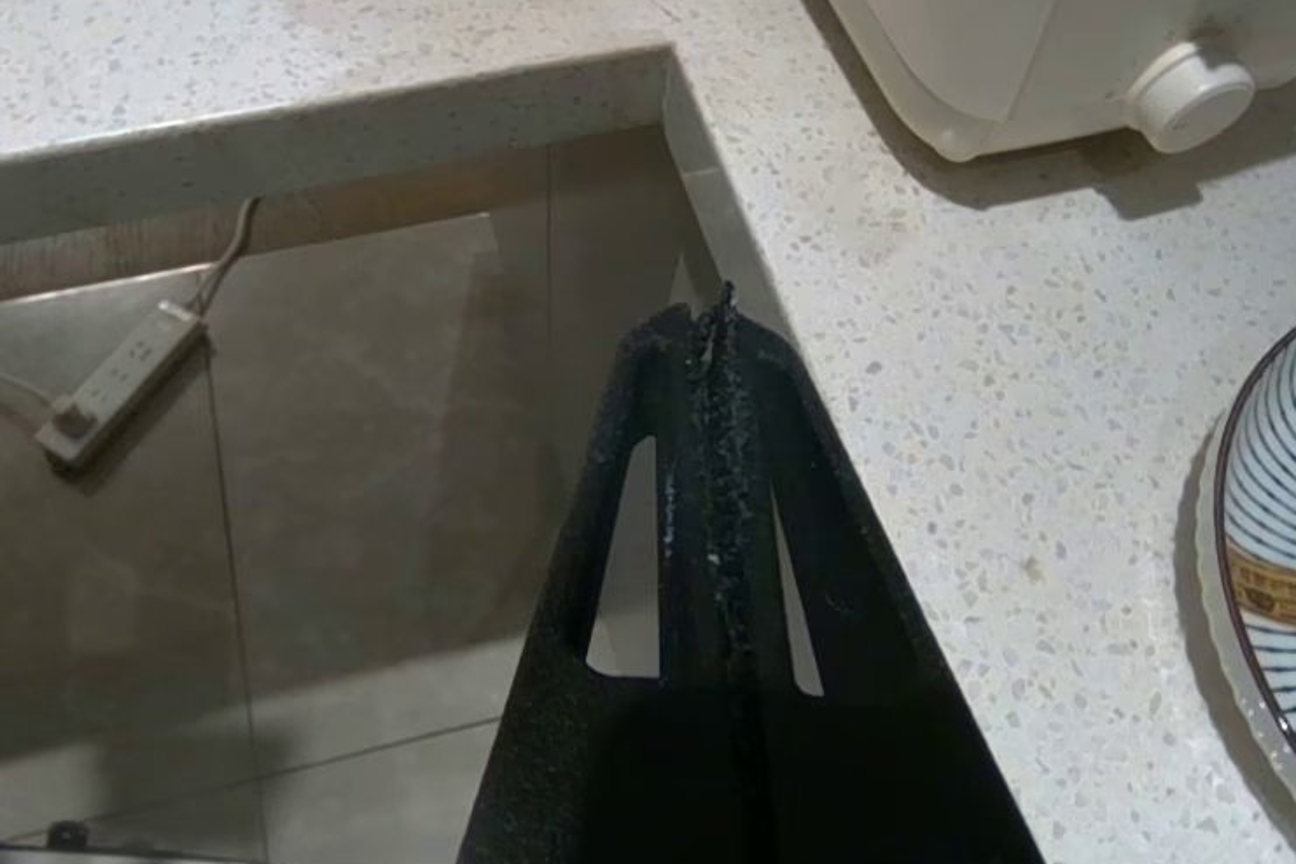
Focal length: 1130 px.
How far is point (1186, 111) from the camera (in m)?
0.292
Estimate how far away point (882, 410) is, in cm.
30.2
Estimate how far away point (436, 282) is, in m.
1.355
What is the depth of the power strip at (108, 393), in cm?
123.1
